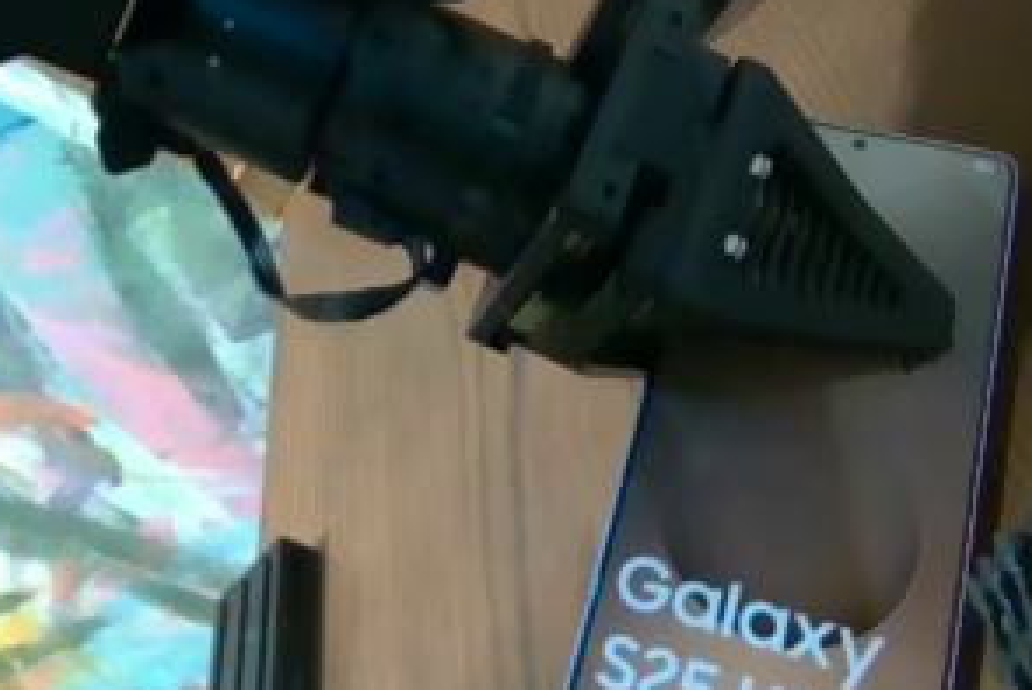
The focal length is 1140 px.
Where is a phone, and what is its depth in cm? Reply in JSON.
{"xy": [778, 628], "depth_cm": 24.4}
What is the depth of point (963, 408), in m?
0.250
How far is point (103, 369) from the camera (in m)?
0.983
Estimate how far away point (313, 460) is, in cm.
58.4
